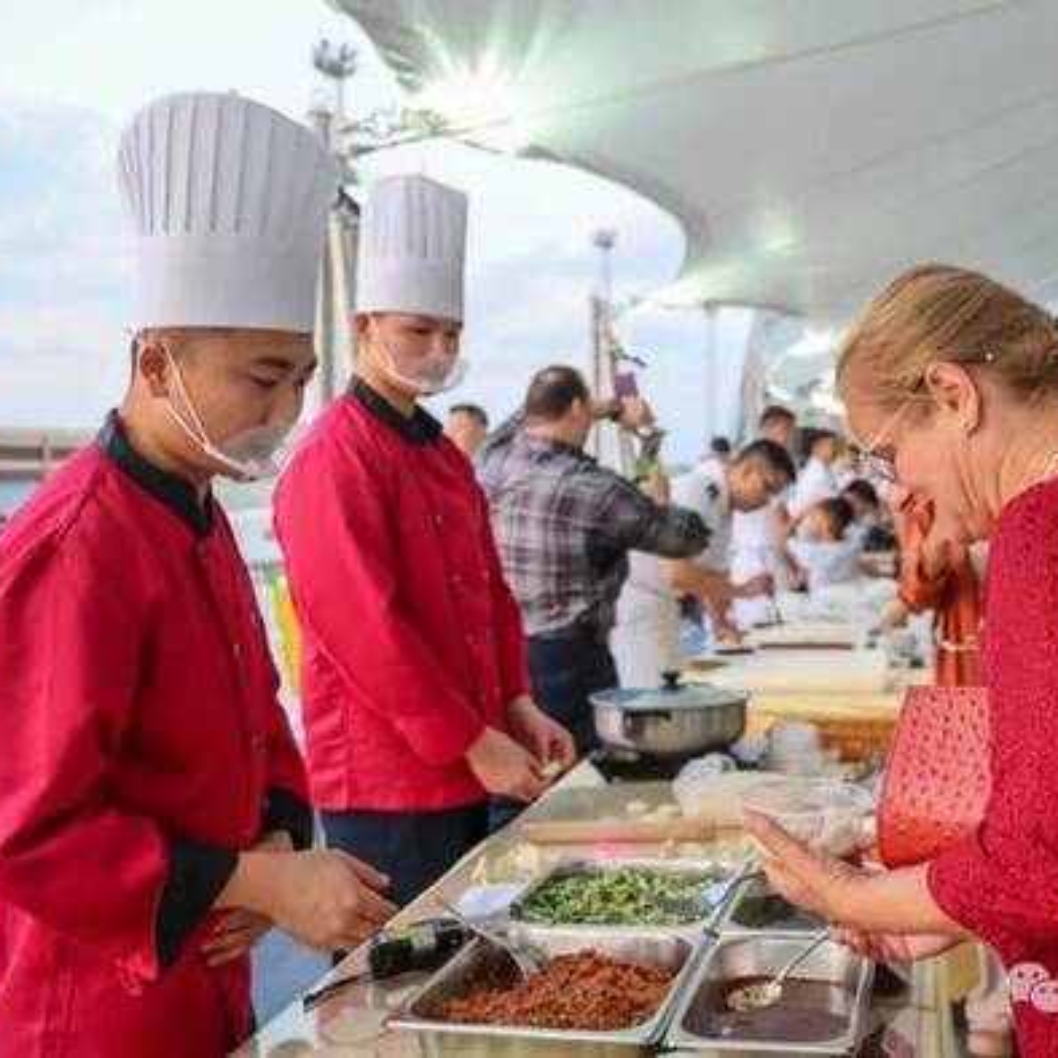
From the lens, the stainless steel tray at pixel (559, 946) is about 1.72m away.
The vector from the stainless steel tray at pixel (559, 946) to the tray of brown food at pixel (559, 989) has a length of 0.12m.
Of the tray of brown food at pixel (559, 989) and the brown leather handbag at pixel (965, 782), the more remote from the camera is the tray of brown food.
